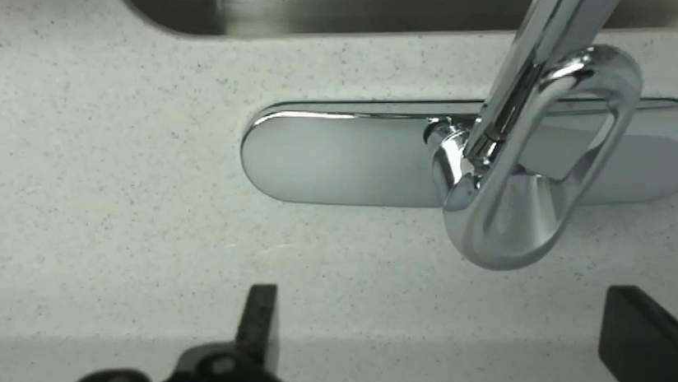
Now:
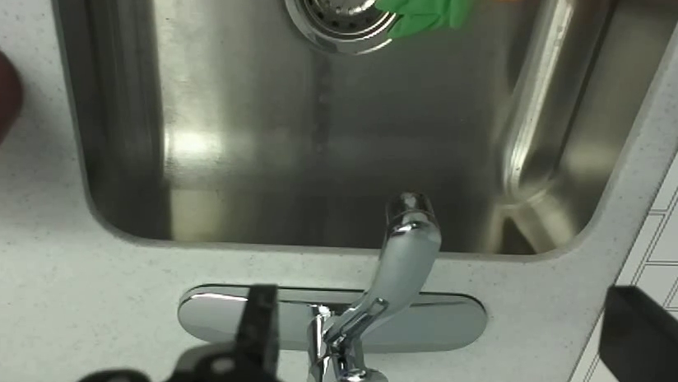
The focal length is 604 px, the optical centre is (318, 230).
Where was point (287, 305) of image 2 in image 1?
[401, 126]
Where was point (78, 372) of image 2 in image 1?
[110, 272]
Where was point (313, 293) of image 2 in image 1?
[440, 106]
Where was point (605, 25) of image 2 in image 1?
out of view
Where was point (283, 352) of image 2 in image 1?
[394, 222]
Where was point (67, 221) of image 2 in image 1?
out of view
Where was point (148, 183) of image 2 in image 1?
[198, 14]
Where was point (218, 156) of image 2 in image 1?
out of view
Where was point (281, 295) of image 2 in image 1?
[391, 112]
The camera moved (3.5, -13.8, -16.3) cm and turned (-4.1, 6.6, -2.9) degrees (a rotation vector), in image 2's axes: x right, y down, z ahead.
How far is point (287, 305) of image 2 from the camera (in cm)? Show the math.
Same point in image 1: (401, 126)
Lens distortion: small
With the camera's turn undone = (401, 126) rotated by (4.1, -6.6, 2.9) degrees = (338, 85)
Disparity in y = 85 - 305 = -220 px
Pixels from centre = 85 - 230 = -145 px
Depth = (focal length * move down - pixels from centre * move ahead) / disparity = (604 * (-13.8) - (-145) * (-16.3)) / (-220) = (-8335.2 - 2363.5) / (-220) = -10698.7 / (-220) = 48.6 cm
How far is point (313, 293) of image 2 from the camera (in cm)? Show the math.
Same point in image 1: (440, 106)
Lens distortion: small
With the camera's turn undone = (440, 106) rotated by (4.1, -6.6, 2.9) degrees = (378, 67)
Disparity in y = 67 - 293 = -226 px
Pixels from centre = 67 - 230 = -163 px
Depth = (focal length * move down - pixels from centre * move ahead) / disparity = (604 * (-13.8) - (-163) * (-16.3)) / (-226) = (-8335.2 - 2656.9) / (-226) = -10992.1 / (-226) = 48.6 cm
